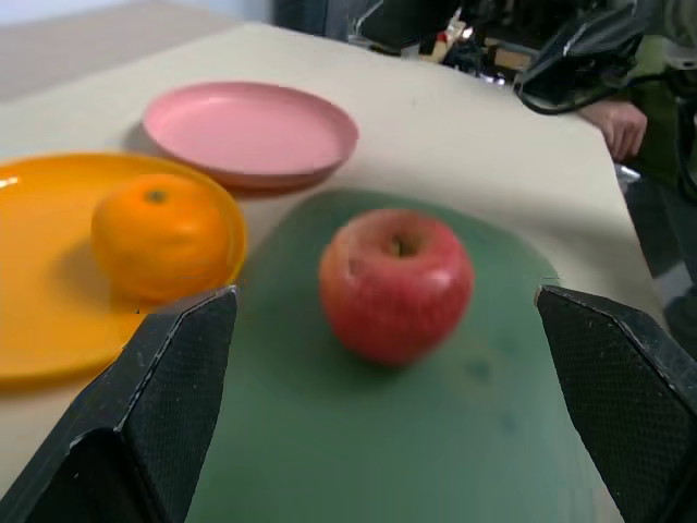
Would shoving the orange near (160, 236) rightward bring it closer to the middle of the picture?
yes
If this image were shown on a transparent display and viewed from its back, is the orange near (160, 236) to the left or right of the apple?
right
